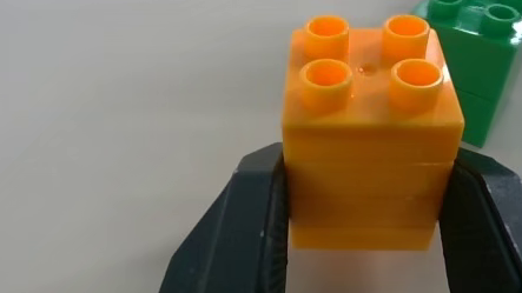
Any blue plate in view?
no
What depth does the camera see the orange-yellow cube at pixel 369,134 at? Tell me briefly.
It's roughly 8.2cm from the lens.
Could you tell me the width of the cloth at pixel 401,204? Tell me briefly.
I don't see any cloth in this image.
